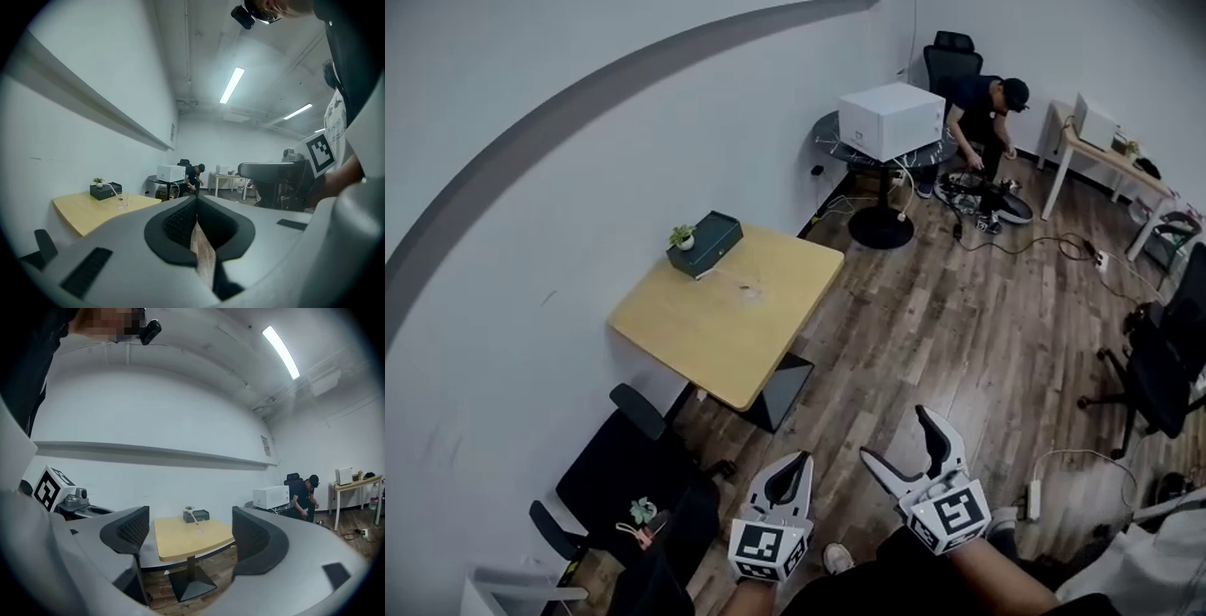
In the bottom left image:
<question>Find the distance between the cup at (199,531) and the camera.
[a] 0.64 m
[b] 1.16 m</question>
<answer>a</answer>
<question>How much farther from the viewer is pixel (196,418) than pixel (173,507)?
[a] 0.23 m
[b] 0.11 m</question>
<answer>a</answer>
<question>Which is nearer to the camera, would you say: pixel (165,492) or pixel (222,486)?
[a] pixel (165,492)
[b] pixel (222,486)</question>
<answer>a</answer>
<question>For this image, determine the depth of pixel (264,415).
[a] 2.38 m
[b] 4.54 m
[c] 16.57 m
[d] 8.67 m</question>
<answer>a</answer>
